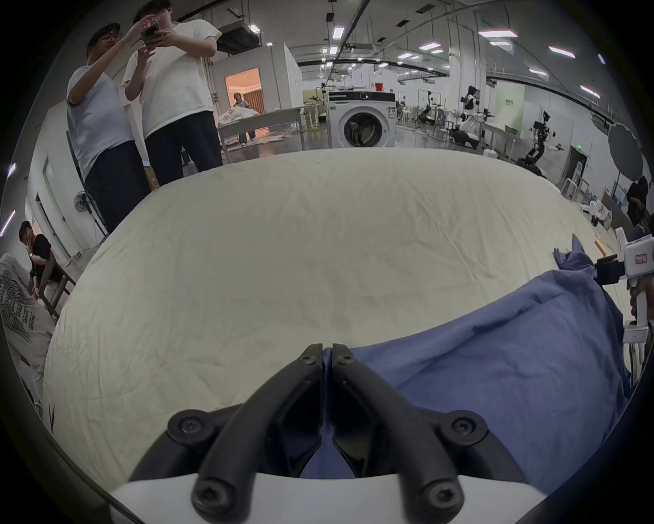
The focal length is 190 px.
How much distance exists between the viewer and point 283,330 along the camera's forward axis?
17.1 centimetres

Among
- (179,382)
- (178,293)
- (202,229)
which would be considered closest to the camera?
(179,382)

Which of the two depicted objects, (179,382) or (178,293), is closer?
(179,382)

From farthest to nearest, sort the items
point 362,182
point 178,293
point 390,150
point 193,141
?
1. point 193,141
2. point 390,150
3. point 362,182
4. point 178,293

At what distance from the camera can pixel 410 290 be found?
0.190 m

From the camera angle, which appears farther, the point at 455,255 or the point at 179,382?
the point at 455,255

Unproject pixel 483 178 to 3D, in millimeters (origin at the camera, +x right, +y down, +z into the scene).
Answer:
(460, -248, 411)

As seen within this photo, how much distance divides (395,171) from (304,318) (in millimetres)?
405

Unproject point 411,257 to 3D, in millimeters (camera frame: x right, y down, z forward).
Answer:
(102, -7, 222)

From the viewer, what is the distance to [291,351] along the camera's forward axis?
0.511 ft

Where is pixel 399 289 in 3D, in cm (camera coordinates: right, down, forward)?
(7.5, 2.8, 19.2)

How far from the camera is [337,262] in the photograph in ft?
0.737

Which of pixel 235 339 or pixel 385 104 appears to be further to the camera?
pixel 385 104

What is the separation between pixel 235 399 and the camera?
0.409 feet

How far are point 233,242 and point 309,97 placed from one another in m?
7.306

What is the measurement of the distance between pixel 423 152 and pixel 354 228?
0.542 metres

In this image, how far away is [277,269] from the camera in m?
0.223

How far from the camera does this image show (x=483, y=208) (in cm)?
29.4

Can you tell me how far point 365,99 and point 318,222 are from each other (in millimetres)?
1599

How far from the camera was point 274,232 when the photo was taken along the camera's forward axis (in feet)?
0.897

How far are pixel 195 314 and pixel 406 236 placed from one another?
0.285 m

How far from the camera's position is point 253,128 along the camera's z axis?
51.46 inches

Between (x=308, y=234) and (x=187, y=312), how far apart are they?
0.188 meters
